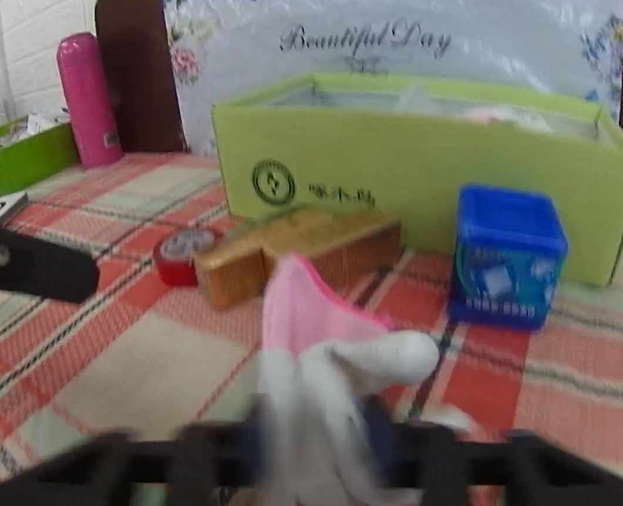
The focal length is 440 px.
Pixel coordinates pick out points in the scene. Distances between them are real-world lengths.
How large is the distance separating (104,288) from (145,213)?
0.363 ft

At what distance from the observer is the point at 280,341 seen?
145mm

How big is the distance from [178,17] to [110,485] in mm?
513

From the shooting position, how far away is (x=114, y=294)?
0.26 meters

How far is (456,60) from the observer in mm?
343

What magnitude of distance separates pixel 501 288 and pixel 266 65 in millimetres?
348

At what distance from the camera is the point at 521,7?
0.960 ft

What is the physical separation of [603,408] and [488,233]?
97mm

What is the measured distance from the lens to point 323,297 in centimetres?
16.3

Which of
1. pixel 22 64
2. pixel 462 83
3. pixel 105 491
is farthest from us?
pixel 22 64

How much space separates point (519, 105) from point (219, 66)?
0.32 meters

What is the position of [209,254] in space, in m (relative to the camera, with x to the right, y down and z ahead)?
(-0.055, 0.000, 0.232)

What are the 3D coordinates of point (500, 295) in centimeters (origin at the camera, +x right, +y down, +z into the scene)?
(9.1, 1.9, 19.5)

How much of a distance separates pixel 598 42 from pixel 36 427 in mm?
461

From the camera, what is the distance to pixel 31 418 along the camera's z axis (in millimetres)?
170

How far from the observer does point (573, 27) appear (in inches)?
10.95

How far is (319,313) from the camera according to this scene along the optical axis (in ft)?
0.52

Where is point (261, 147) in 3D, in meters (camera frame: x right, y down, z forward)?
(-0.033, -0.071, 0.288)

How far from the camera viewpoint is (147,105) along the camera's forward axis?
1.760 feet

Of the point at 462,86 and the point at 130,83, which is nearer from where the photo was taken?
the point at 462,86

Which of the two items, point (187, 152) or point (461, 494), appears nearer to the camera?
point (461, 494)

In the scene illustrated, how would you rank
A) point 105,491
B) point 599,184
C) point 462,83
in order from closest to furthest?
1. point 105,491
2. point 599,184
3. point 462,83
